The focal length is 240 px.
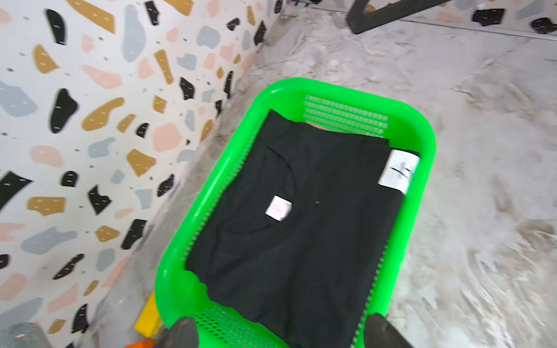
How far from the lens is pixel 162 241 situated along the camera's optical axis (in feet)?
1.389

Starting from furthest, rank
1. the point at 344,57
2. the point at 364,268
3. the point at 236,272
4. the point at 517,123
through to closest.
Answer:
1. the point at 344,57
2. the point at 517,123
3. the point at 236,272
4. the point at 364,268

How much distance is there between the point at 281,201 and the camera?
0.339 m

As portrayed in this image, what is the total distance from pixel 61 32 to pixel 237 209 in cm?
26.7

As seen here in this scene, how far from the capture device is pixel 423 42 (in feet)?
1.618

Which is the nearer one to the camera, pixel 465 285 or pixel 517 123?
pixel 465 285

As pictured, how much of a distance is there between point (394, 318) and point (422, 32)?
0.512 m

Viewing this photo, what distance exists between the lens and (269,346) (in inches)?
11.12

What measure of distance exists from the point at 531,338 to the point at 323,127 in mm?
374

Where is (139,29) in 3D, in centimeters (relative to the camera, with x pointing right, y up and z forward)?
(-18.9, 18.4, 34.5)

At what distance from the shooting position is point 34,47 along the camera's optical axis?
0.259 m

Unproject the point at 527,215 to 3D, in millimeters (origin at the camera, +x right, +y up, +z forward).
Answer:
(353, -55, 331)

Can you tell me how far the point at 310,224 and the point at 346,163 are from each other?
0.321 ft

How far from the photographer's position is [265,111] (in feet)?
1.263

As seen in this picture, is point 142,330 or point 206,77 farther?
point 206,77

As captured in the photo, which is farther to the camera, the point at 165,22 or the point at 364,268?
the point at 165,22

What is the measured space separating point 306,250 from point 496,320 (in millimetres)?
255

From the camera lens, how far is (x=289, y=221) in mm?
322

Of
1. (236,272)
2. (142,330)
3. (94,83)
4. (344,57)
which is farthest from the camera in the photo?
(344,57)

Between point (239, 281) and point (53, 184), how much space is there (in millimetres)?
259

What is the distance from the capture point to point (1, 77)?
0.244m

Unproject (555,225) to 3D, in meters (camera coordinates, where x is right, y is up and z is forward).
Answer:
(0.382, -0.066, 0.320)

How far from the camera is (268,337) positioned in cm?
29.9
